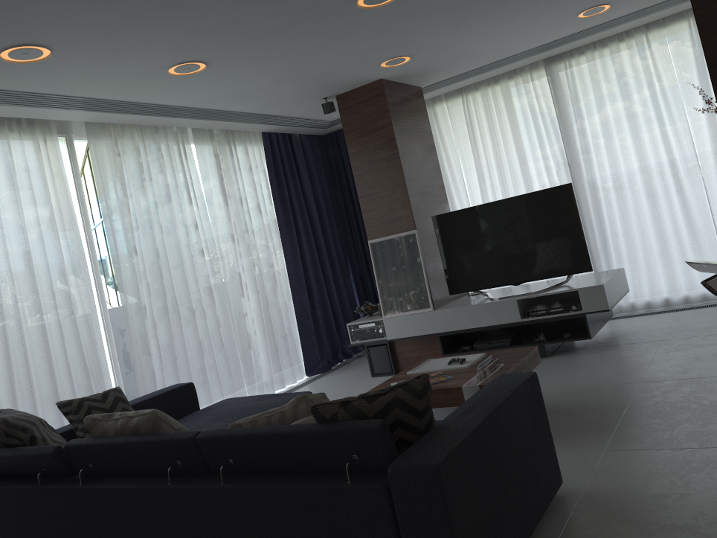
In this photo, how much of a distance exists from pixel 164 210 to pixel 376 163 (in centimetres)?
186

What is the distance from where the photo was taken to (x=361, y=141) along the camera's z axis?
5776 millimetres

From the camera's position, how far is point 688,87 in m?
5.66

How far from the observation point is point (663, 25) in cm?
571

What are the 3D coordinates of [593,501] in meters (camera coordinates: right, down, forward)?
(0.91, 0.89, 2.61)

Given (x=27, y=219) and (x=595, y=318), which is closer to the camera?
(x=27, y=219)

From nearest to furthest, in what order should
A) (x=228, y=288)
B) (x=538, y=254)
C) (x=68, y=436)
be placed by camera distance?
(x=68, y=436)
(x=538, y=254)
(x=228, y=288)

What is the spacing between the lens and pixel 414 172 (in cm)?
579

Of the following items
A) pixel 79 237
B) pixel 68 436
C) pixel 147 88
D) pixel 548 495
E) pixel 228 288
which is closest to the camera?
pixel 548 495

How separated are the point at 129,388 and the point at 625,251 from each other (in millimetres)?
4549

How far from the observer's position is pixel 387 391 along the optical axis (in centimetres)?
224

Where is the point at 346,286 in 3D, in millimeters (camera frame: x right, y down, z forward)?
(-141, 192, 7601)

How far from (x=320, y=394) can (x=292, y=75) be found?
120 inches

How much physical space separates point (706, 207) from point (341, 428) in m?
4.88

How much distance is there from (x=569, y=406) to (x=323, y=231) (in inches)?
161

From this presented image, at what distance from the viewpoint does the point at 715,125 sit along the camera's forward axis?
556 centimetres

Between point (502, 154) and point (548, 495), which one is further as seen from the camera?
point (502, 154)

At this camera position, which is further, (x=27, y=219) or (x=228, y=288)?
(x=228, y=288)

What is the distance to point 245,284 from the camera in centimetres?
619

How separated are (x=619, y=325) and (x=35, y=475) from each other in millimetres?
4624

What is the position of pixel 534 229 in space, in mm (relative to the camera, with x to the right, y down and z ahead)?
(1409, -317, 5239)

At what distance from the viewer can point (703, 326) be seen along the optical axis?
503cm

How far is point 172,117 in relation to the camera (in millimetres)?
5382
